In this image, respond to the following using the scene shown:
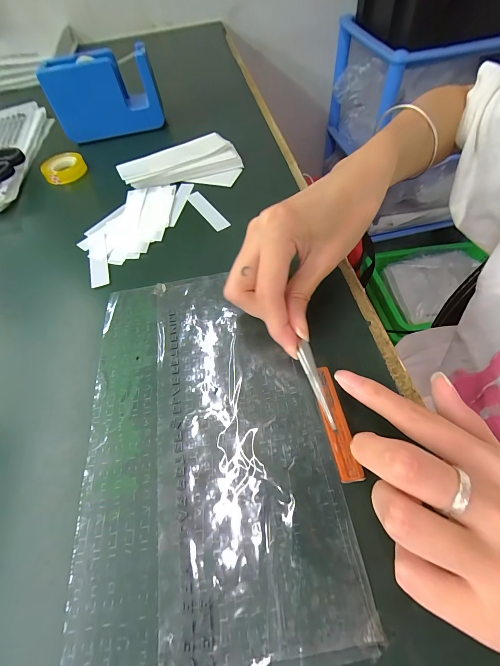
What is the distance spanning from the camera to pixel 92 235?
295 mm

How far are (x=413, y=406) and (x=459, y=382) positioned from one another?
7.69 inches

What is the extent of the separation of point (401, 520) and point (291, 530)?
0.060m

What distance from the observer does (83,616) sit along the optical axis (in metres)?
0.144

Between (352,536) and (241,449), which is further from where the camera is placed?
(241,449)

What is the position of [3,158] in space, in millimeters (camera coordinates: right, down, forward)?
(-290, -205, 357)

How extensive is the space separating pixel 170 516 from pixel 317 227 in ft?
0.597

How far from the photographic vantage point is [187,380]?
0.679 feet

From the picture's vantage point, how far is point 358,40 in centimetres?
66.7

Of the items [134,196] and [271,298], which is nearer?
[271,298]

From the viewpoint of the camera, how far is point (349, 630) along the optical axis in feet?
0.437

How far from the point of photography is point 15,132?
42.1 cm

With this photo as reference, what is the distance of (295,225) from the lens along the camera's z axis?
0.568 feet

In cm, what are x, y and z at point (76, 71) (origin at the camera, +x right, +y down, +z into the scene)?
(-20.4, -30.7, 35.6)

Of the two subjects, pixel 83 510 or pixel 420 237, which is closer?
pixel 83 510

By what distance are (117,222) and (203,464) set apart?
0.254 metres

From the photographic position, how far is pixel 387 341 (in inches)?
8.23

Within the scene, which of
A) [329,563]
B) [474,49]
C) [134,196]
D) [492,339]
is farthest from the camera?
[474,49]

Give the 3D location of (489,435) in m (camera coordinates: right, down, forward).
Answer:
(0.119, 0.051, 0.151)

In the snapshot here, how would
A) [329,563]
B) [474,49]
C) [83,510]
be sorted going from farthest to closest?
[474,49]
[83,510]
[329,563]

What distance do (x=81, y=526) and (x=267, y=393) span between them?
12.6cm

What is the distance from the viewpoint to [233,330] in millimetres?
225

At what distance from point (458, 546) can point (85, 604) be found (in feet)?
0.553
